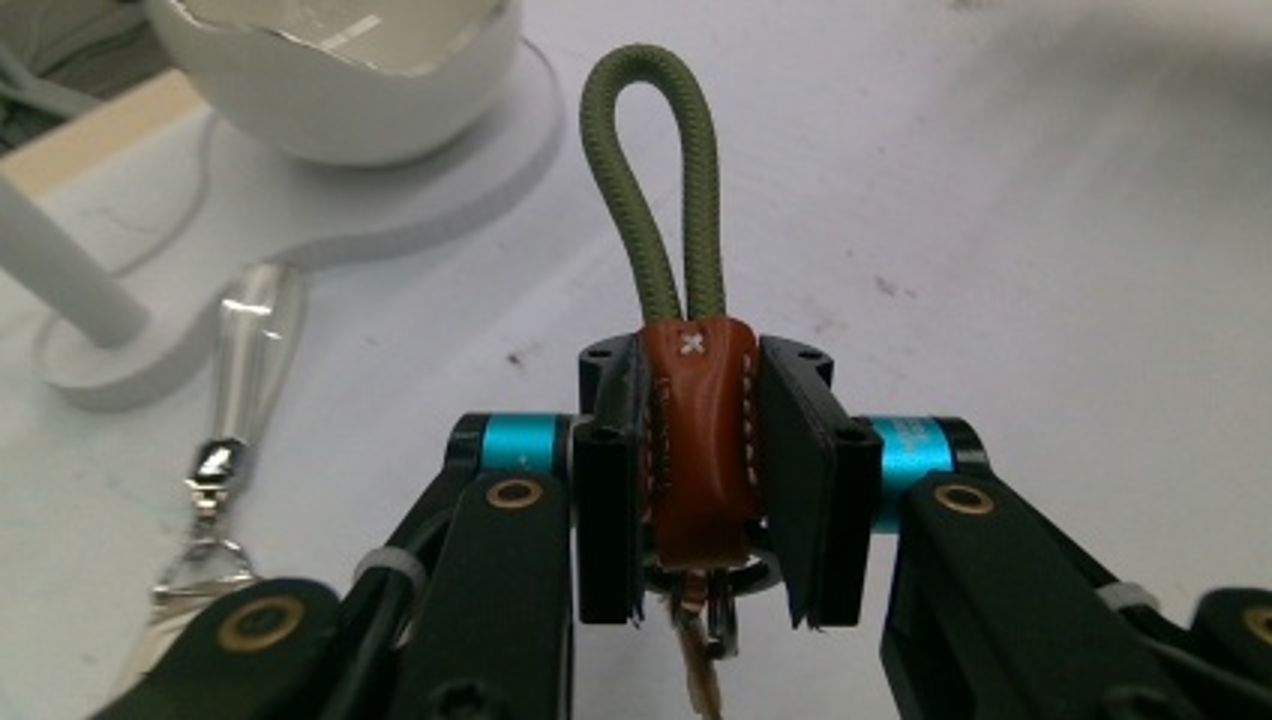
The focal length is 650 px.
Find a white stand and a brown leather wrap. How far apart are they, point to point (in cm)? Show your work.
White stand: at (310, 217), depth ≈ 26.8 cm
Brown leather wrap: at (700, 463), depth ≈ 9.1 cm
Gap in the image plane ≈ 16.1 cm
Depth gap = 26.8 − 9.1 = 17.7 cm
Straight-line distance = √(gap in the image plane² + depth gap²) = √(16.1² + 17.7²) = 23.9 cm
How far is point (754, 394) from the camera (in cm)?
9.7
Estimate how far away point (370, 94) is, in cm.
22.7
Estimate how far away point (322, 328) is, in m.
0.252
